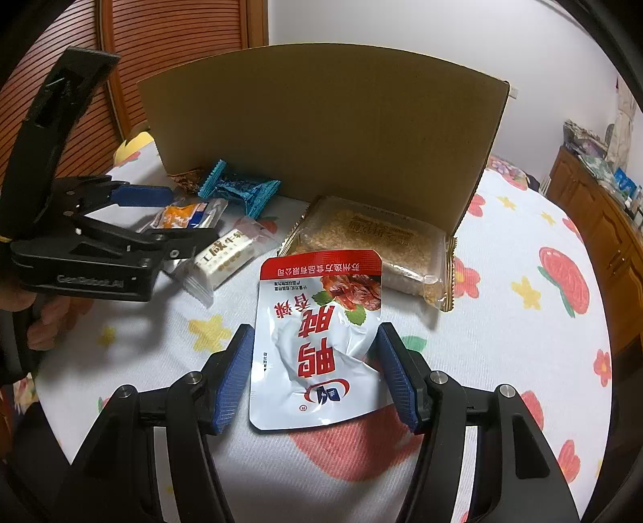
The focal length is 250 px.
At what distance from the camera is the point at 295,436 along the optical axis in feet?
0.303

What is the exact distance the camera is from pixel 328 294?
12.5cm

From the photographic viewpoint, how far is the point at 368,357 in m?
0.114

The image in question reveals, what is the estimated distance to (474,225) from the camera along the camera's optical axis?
0.616ft

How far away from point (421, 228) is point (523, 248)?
0.123m

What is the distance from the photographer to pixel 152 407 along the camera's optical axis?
0.058 meters

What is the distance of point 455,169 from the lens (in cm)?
12.3

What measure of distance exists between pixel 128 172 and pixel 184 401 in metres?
0.359

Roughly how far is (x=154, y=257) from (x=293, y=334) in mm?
79

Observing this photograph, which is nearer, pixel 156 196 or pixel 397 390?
pixel 397 390

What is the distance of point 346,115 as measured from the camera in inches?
5.00

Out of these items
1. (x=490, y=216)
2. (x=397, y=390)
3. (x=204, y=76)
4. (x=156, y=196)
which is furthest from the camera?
(x=490, y=216)

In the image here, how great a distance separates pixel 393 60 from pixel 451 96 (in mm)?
34

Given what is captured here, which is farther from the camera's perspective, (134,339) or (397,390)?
(134,339)

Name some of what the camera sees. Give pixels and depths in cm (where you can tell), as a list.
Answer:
- clear-wrapped sesame cake block [374, 245]
- small white nougat packet [225, 257]: 14.1 cm

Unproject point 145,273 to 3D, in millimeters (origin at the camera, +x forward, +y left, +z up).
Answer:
(93, 81, -5)

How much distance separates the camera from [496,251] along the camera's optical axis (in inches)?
6.63

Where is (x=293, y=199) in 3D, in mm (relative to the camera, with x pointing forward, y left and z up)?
(199, 23, 51)
